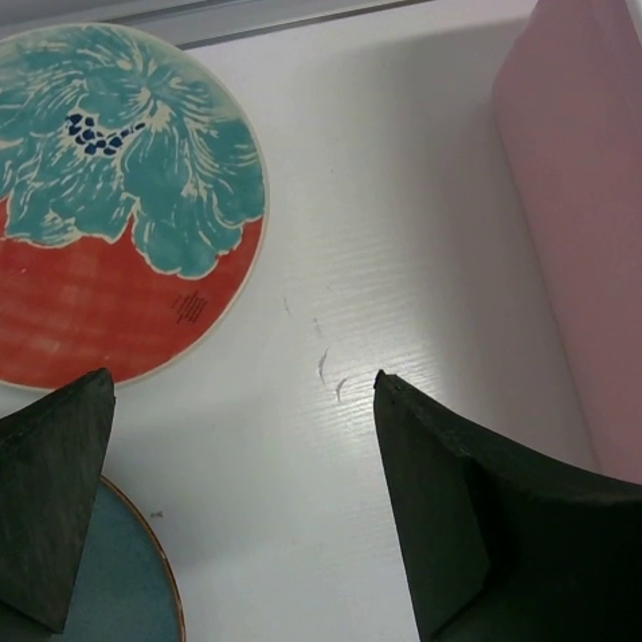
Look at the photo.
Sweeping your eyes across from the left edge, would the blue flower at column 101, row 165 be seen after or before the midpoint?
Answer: Before
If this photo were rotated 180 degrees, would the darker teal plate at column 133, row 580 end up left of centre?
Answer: No
